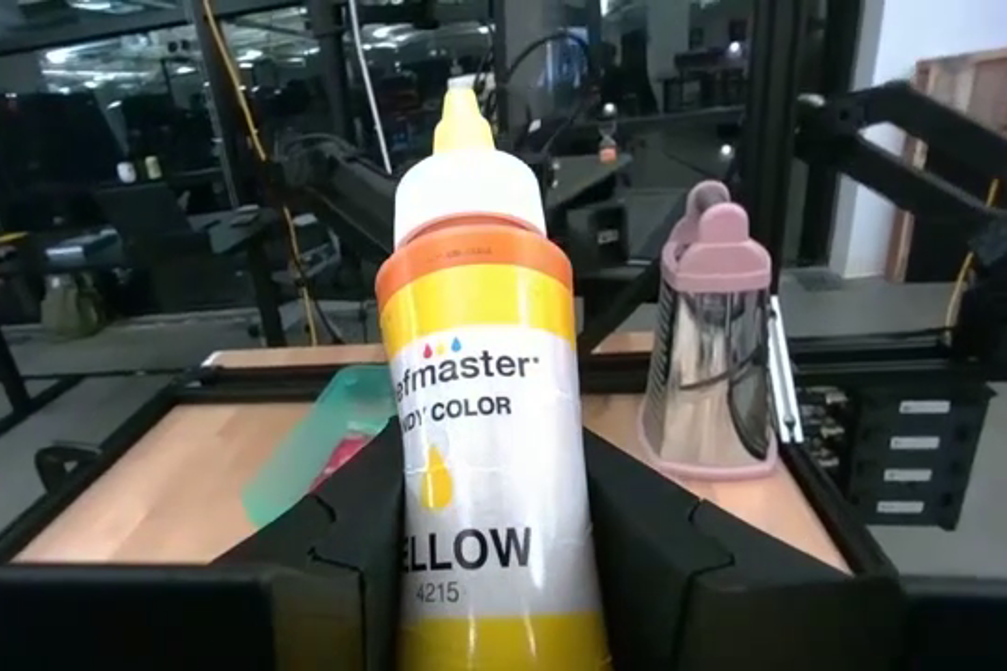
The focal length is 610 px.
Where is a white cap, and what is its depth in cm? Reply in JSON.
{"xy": [472, 179], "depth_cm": 9.8}
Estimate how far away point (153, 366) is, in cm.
323.0
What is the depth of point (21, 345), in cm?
382.6
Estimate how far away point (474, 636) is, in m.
0.074
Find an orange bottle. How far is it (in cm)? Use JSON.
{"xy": [472, 280], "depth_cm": 8.8}
